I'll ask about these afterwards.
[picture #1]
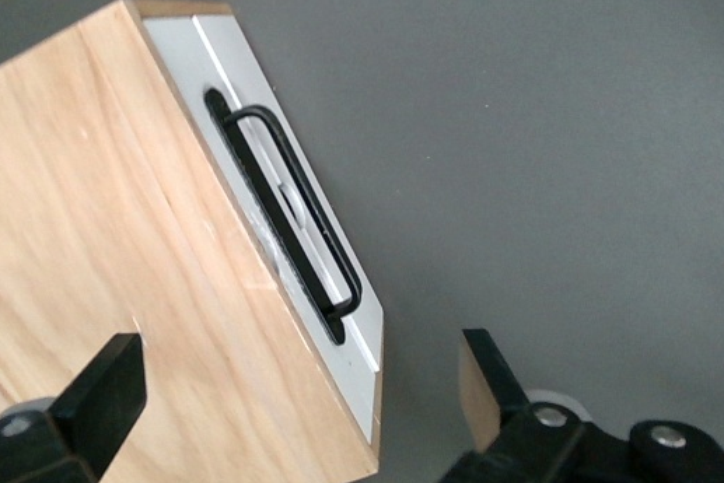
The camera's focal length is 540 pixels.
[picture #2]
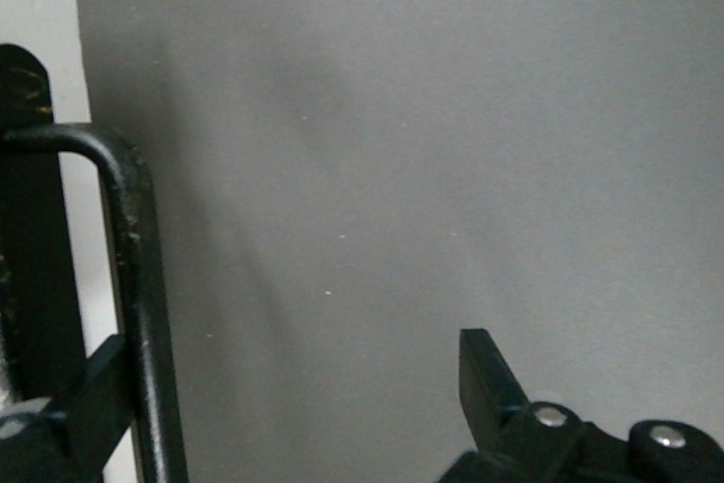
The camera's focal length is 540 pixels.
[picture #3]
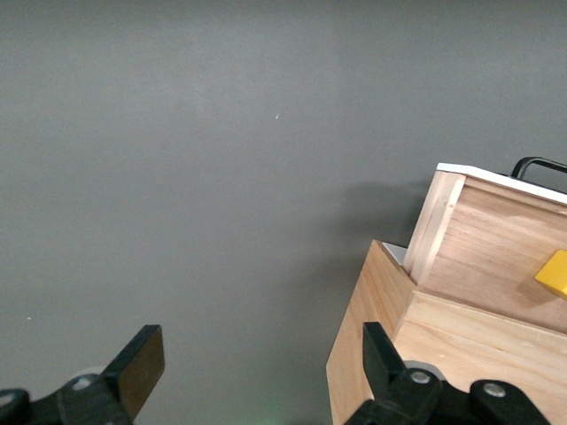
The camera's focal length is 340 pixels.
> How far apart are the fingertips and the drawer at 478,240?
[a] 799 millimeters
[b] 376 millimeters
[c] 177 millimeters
[b] 376 millimeters
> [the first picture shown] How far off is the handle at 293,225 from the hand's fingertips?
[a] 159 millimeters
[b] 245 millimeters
[b] 245 millimeters
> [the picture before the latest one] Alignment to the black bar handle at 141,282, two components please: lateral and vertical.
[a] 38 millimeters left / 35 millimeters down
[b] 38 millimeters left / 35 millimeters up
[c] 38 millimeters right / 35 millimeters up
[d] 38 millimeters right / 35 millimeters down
[b] 38 millimeters left / 35 millimeters up
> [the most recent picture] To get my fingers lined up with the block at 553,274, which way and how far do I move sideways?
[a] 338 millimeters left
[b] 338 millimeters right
[b] 338 millimeters right
